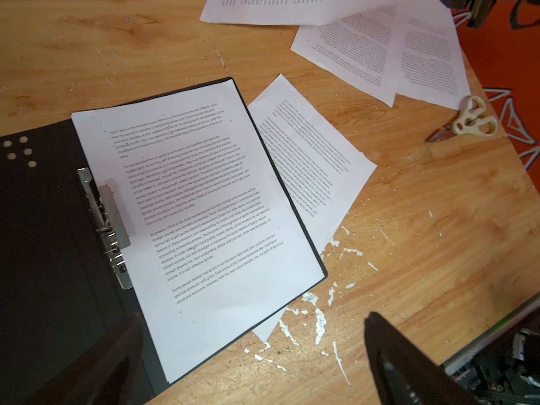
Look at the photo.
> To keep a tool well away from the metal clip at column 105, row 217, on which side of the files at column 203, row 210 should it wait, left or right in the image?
right
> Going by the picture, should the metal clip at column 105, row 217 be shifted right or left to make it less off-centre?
right
